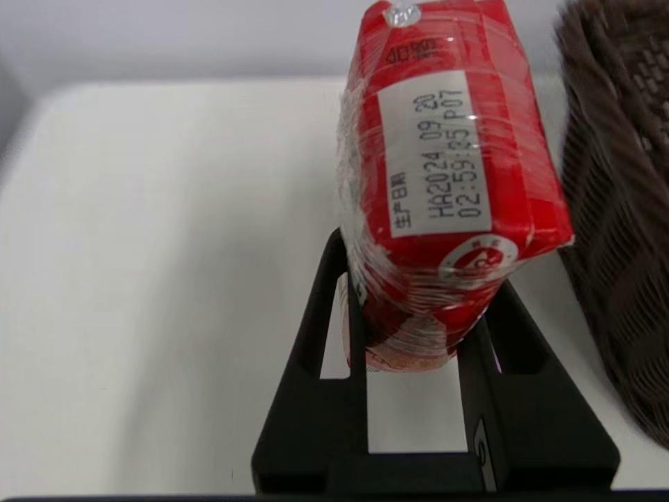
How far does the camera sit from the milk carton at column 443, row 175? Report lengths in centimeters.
About 6.2 centimeters from the camera.
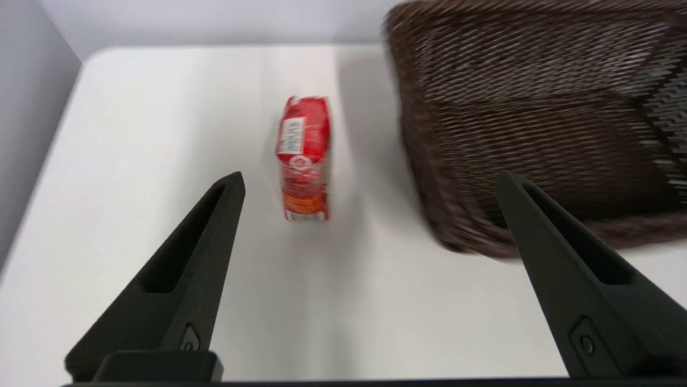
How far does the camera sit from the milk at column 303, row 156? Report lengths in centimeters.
About 20.8 centimeters from the camera.
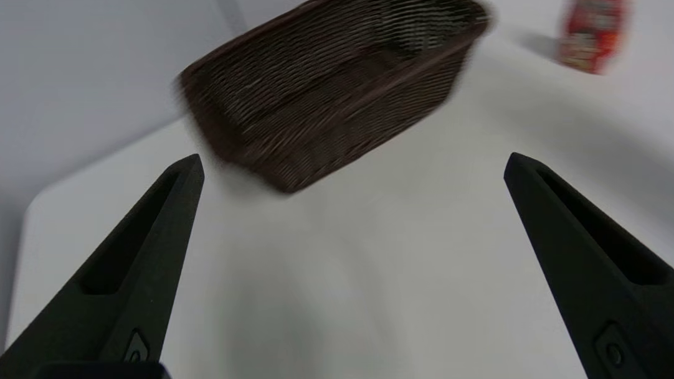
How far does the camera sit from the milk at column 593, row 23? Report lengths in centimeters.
About 39.6 centimeters from the camera.
